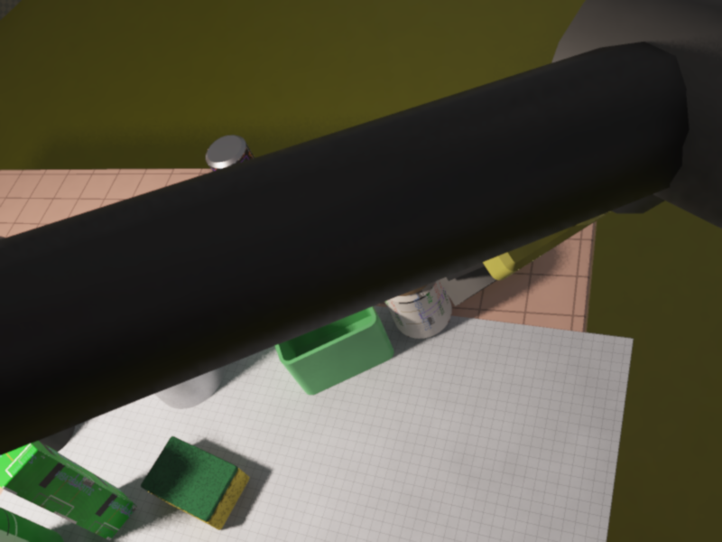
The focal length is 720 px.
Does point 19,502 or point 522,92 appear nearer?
point 522,92

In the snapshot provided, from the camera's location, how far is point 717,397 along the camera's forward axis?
4.777 feet

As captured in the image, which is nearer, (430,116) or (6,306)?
(6,306)

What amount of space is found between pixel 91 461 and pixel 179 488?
0.155 metres

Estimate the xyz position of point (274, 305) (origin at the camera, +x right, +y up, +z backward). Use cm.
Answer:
(-3.5, -1.4, -29.2)

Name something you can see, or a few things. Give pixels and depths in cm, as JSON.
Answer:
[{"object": "box", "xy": [65, 489], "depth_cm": 69.3}, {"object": "bin", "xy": [337, 353], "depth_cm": 75.6}, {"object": "sponge", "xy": [196, 481], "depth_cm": 74.1}]

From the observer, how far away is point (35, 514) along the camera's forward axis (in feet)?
2.678

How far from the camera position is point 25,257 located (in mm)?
271

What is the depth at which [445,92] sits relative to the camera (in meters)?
2.185

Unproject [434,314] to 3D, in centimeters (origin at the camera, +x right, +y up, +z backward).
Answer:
(7.8, -4.6, -76.7)

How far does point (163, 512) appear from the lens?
77.2 cm

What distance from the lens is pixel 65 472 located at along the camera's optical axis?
685mm

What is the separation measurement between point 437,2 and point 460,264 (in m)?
2.311

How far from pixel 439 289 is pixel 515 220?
0.429 m

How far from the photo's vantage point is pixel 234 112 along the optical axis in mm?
2423

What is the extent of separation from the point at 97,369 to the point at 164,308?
34 mm

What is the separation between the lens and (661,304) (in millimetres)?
1602

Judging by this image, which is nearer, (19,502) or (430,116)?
(430,116)
